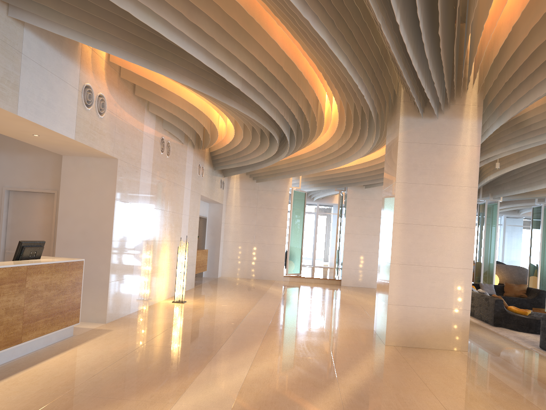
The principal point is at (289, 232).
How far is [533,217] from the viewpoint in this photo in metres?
17.7

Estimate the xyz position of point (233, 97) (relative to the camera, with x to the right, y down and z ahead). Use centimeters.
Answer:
(-86, -207, 728)

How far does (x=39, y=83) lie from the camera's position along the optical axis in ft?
17.1

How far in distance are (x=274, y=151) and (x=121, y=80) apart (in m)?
4.37

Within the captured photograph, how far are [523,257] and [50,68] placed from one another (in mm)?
23968

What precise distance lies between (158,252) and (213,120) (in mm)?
3052

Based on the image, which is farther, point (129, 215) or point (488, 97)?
point (129, 215)

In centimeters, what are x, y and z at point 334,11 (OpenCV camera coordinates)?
(44, -215, 461)

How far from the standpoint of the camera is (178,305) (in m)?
9.76

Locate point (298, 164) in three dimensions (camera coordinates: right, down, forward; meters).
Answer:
(0.28, -2.02, 13.99)

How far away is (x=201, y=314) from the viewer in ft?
29.1

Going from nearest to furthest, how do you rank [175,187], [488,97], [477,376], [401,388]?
[401,388]
[477,376]
[488,97]
[175,187]

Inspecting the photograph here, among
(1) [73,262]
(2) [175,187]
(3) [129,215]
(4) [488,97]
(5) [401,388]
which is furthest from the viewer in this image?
(2) [175,187]

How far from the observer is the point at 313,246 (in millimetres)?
24519

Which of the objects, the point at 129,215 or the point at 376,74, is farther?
the point at 129,215

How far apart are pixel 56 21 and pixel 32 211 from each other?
3.91 meters

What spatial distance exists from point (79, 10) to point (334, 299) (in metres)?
9.39

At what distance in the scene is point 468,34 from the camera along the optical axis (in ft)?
17.3

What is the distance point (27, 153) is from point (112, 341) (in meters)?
3.66

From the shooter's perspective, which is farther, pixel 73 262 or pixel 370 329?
pixel 370 329

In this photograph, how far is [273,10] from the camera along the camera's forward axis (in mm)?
5076

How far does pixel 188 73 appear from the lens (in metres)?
6.35

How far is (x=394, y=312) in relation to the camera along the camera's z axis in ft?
23.7
